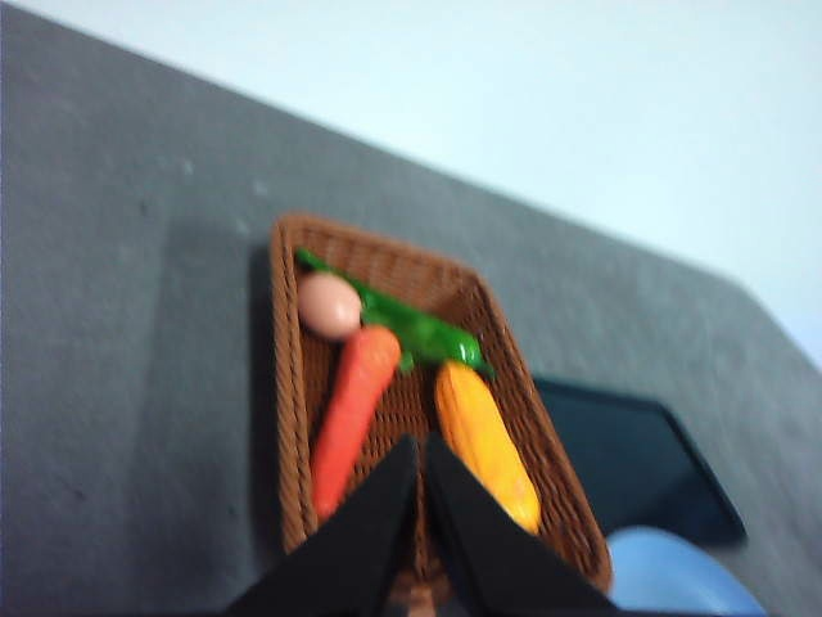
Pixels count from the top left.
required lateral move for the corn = right
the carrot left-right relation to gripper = left
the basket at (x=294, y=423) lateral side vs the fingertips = left
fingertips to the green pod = 31 cm
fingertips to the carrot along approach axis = 21 cm
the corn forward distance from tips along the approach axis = 21 cm
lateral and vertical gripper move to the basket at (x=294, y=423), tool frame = left by 7 cm, then down by 9 cm
